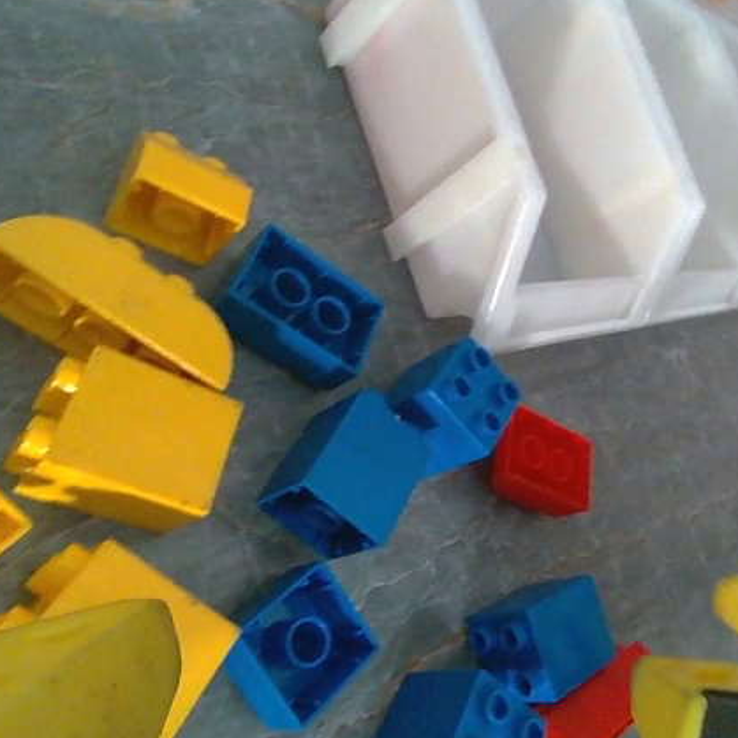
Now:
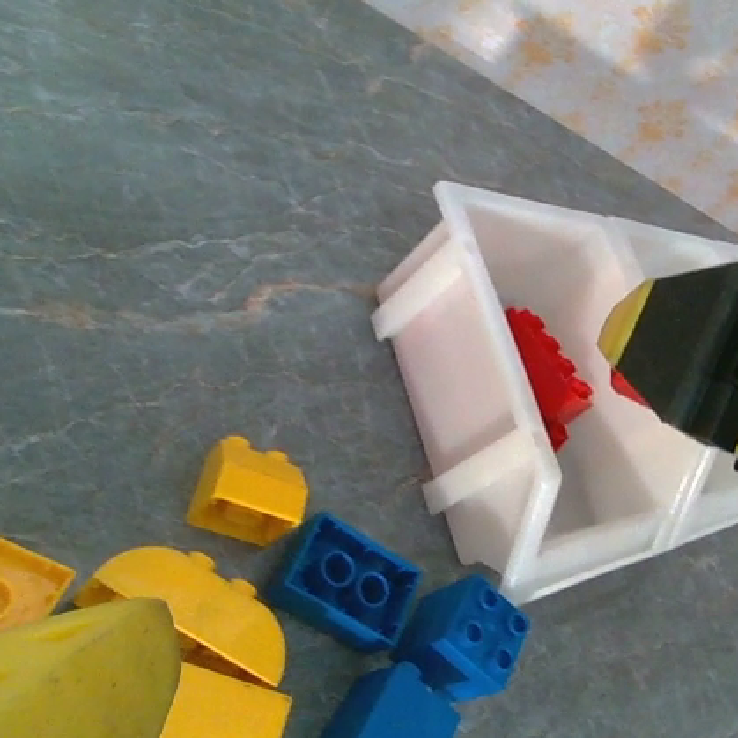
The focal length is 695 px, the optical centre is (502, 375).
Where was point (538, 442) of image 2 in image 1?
[520, 156]
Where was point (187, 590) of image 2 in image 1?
[108, 273]
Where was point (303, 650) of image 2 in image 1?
[254, 381]
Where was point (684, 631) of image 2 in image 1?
[653, 415]
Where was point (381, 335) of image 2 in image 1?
[331, 61]
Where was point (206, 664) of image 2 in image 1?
[139, 358]
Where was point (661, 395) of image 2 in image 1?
moved
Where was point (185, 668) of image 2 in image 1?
[111, 355]
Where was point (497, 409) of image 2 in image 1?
[471, 128]
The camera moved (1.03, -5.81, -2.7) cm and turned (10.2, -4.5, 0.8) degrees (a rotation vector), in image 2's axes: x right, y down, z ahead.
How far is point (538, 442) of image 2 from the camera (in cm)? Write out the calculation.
In image 1: (520, 156)
Lens distortion: small
With the camera's turn undone = (520, 156) rotated by (-10.2, 4.5, -0.8) degrees = (571, 285)
Parallax in y = 285 − 442 = -157 px
Pixels from centre = 285 − 375 = -90 px
Depth = (focal length × move down − pixels from centre × move ahead) ÷ parallax = (695 × (-5.81) − (-90) × (-2.7)) ÷ (-157) = (-4037.95 − 243) ÷ (-157) = -4280.95 ÷ (-157) = 27.3 cm
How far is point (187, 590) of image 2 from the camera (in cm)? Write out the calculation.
In image 1: (108, 273)
Lens distortion: small
With the camera's turn undone = (108, 273) rotated by (-10.2, 4.5, -0.8) degrees = (180, 404)
Parallax in y = 404 − 590 = -186 px
Pixels from centre = 404 − 375 = 29 px
Depth = (focal length × move down − pixels from centre × move ahead) ÷ parallax = (695 × (-5.81) − 29 × (-2.7)) ÷ (-186) = (-4037.95 − (-78.3)) ÷ (-186) = -3959.65 ÷ (-186) = 21.3 cm
